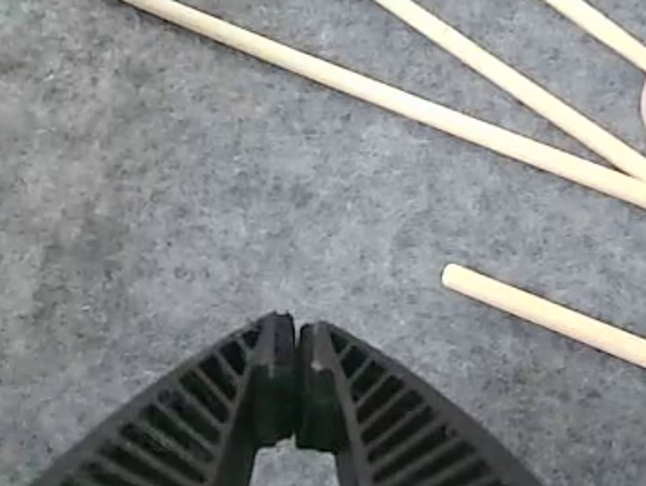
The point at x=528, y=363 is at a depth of 0.178 meters.
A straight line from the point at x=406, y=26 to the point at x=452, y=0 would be 0.015 meters long.
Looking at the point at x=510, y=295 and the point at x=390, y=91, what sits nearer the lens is the point at x=510, y=295.
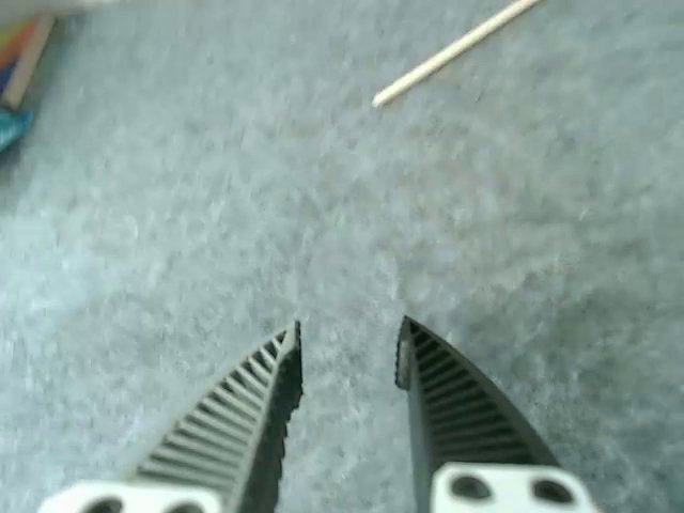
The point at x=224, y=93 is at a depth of 0.318 meters.
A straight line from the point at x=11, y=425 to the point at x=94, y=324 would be 0.065 meters long.
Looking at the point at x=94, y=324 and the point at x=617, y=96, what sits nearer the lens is the point at x=617, y=96.
